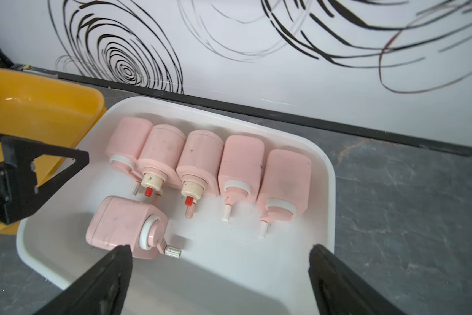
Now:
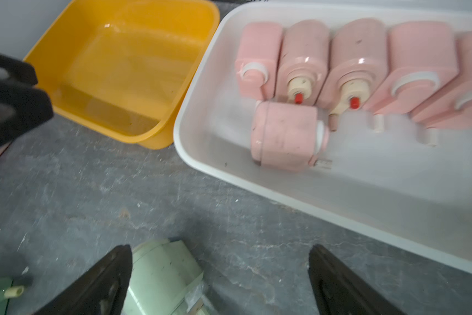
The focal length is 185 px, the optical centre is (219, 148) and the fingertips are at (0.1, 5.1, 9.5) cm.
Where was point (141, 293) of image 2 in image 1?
out of view
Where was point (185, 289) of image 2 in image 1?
out of view
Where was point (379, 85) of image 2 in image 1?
[216, 183]
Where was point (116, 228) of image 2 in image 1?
out of view
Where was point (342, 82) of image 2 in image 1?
[182, 181]
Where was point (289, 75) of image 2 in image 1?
[143, 170]
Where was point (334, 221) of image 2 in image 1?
out of view
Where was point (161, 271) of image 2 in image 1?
out of view
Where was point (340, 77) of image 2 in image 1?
[181, 177]
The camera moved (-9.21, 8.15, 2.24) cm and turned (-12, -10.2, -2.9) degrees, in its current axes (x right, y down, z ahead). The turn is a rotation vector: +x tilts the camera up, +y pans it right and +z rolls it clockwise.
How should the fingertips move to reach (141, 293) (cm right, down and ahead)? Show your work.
Match in image 1: out of view, so can't triangulate
Estimated depth ≈ 16.1 cm
Right of the camera ≈ -6.8 cm
Down from the camera ≈ 11.8 cm
Offset = (right, down, depth) - fingertips = (-6.8, 11.8, 16.1) - (0.1, 5.1, 9.5) = (-6.9, 6.7, 6.6) cm
Between the fingers? no
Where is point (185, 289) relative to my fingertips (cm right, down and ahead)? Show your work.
Match in image 1: out of view, so can't triangulate
Estimated depth ≈ 17.5 cm
Right of the camera ≈ -3.2 cm
Down from the camera ≈ 12.4 cm
Offset = (right, down, depth) - fingertips = (-3.2, 12.4, 17.5) - (0.1, 5.1, 9.5) = (-3.3, 7.3, 8.0) cm
Between the fingers? no
